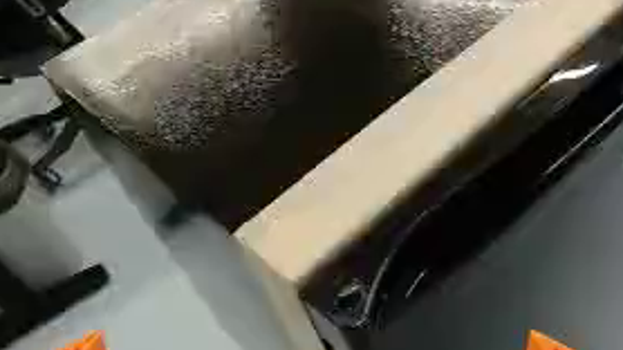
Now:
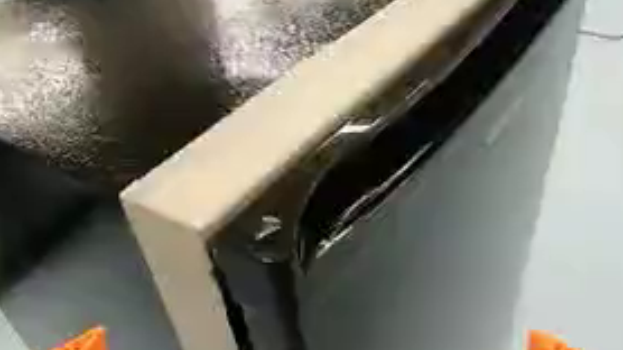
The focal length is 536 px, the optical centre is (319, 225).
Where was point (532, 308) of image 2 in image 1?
out of view
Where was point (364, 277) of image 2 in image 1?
[450, 321]
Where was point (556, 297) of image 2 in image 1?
out of view
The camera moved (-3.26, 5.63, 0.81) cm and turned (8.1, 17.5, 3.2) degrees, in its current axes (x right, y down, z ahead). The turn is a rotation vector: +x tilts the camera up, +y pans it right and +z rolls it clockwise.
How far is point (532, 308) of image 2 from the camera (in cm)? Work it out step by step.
Match in image 1: out of view, so can't triangulate
Depth by eye ≈ 112.2 cm
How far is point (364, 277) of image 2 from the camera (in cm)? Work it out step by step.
Match in image 1: (450, 321)
Lens distortion: small
Corrected for the turn = (450, 321) rotated by (-8.1, -17.5, -3.2) degrees = (292, 395)
Disparity in y = 395 - 277 = 118 px
Pixels from centre = 395 - 225 = 170 px
Depth = (focal length * move down - pixels from centre * move ahead) / disparity = (536 * 5.63 - 170 * 0.81) / 118 = (3017.68 - 137.7) / 118 = 2879.98 / 118 = 24.4 cm
